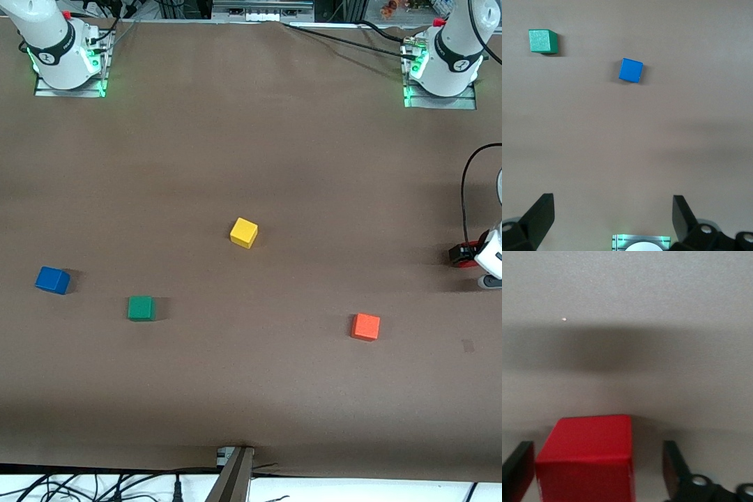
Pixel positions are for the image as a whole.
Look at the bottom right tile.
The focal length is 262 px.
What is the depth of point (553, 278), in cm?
15.7
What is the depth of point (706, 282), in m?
0.155
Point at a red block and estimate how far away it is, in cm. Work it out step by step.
Pixel: (585, 457)
Endpoints: (535, 466), (632, 462)
Apparent size = √((632 - 535)² + (466 - 462)²) = 97 px
True size ≈ 4.9 cm
Depth = focal length × true size / apparent size = 262 × 4.9 / 97 = 13.2 cm
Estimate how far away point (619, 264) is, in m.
0.154
